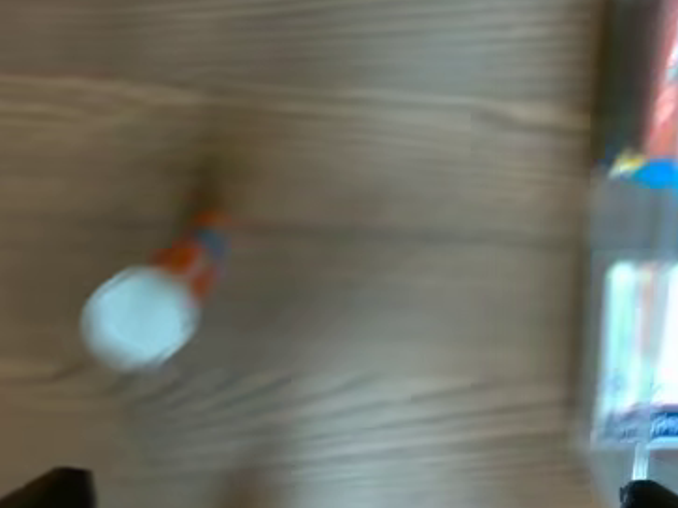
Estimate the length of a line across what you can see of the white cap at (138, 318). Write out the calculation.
Actual span ≈ 3.3 cm
Edges: (104, 284), (172, 353)
Span in pixels = √((172 - 104)² + (353 - 284)²) = 97 px
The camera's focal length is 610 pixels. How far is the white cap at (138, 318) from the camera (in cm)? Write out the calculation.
Depth = focal length · actual span / span in pixels = 610 · 3.3 / 97 = 20.8 cm
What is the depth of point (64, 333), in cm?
35.7
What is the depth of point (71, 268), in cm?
34.5
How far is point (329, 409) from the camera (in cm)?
37.6
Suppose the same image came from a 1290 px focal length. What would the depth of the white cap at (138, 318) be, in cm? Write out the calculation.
Depth = focal length · actual span / span in pixels = 1290 · 3.3 / 97 = 43.9 cm
